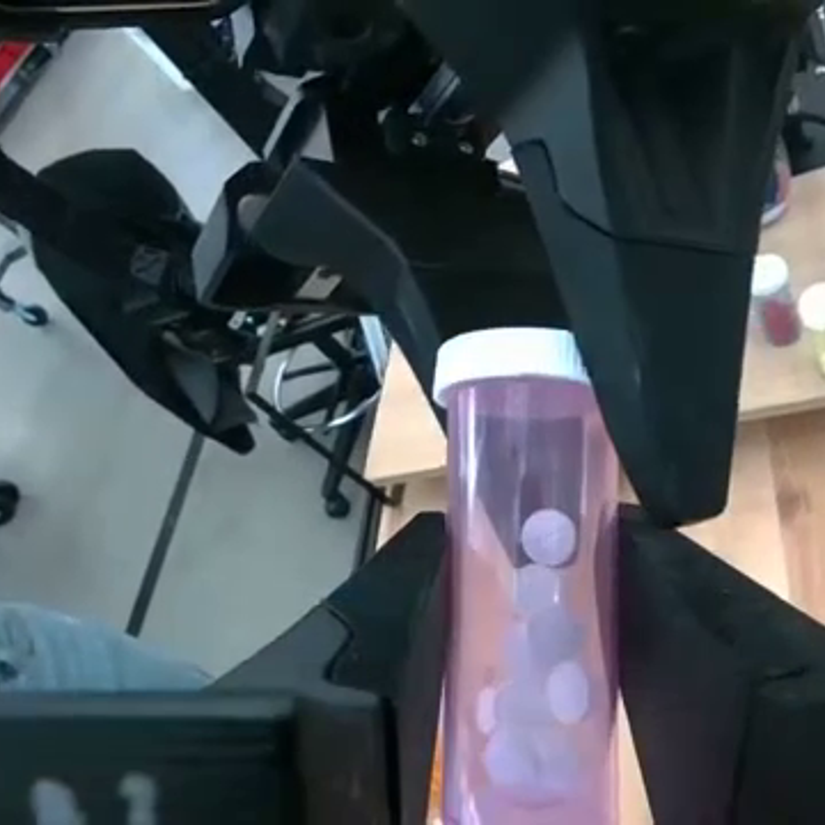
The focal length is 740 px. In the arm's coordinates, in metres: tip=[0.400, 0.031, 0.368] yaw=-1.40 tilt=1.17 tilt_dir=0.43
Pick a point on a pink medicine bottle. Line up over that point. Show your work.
Pink medicine bottle: at (535, 461)
Going straight down, the gripper lands at: (522, 542)
Error right in the picture ≈ 0.008 m
Error up in the picture ≈ 0.002 m
Picture right, in the arm's axes = (cos(yaw), sin(yaw)) = (cos(-1.40), sin(-1.40)) = (0.170, -0.985)
Picture up, in the arm's axes = (-sin(yaw), cos(yaw)) = (0.985, 0.170)
Move = error right · picture right + error up · picture up = 0.008 · (0.170, -0.985) + 0.002 · (0.985, 0.170) = (0.003, -0.008) m
Target = tip + move = (0.400, 0.031) + (0.003, -0.008) = (0.403, 0.023) m
Distance to move = √(0.003² + (-0.008)²) = 0.009 m
Lined up before the move (within 0.02 m)? 0.009 < 0.02, so yes
